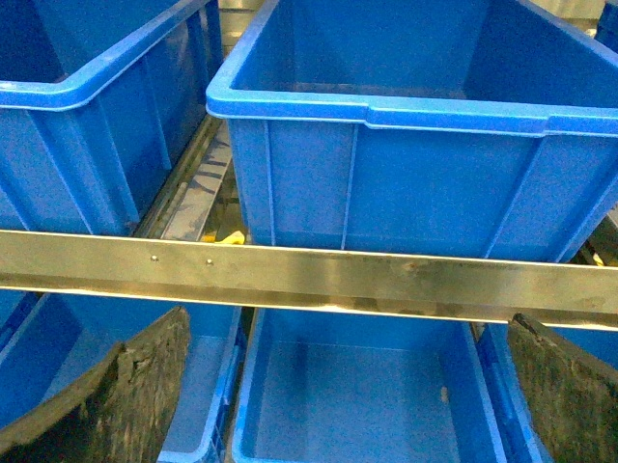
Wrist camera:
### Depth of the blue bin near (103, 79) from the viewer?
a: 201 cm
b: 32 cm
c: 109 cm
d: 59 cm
b

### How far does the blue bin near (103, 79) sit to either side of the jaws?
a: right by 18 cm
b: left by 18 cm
b

